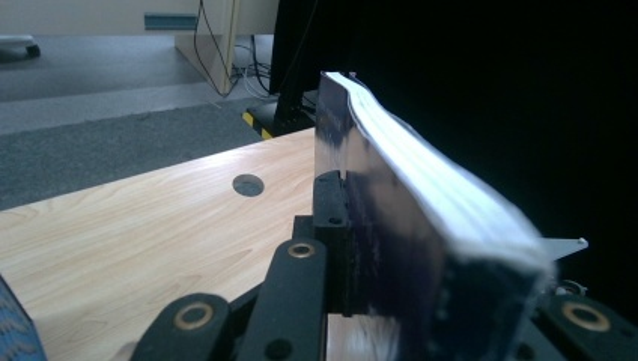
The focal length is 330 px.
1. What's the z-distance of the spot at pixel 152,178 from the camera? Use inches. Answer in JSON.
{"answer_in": 18.5}
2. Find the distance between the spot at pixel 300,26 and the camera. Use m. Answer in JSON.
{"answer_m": 1.432}
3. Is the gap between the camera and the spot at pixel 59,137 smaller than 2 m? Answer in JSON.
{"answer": true}
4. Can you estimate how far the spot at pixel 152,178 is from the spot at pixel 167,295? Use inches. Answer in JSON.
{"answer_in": 7.3}
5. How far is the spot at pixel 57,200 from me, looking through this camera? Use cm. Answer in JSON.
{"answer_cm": 40.3}
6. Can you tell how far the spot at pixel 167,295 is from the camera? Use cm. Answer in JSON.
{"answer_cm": 36.0}
